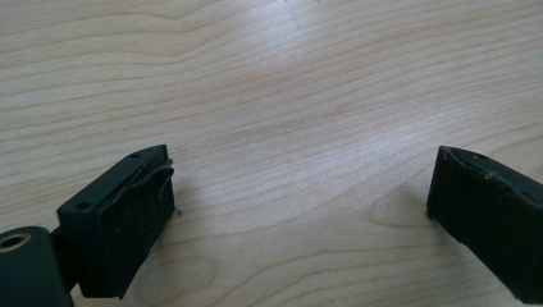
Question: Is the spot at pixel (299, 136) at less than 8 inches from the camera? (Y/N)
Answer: Y.

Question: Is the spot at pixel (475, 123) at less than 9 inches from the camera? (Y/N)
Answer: Y.

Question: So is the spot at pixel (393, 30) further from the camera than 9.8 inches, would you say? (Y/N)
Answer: N.

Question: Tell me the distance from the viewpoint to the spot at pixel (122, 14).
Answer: It's roughly 5.7 inches from the lens.

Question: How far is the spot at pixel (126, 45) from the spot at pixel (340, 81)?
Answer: That's roughly 4.1 inches.

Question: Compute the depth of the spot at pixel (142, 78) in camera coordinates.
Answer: The spot at pixel (142, 78) sits about 5.1 inches away.

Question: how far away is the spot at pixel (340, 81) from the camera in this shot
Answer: 5.0 inches or so.

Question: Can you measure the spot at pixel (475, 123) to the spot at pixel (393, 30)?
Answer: I'd say 2.3 inches.

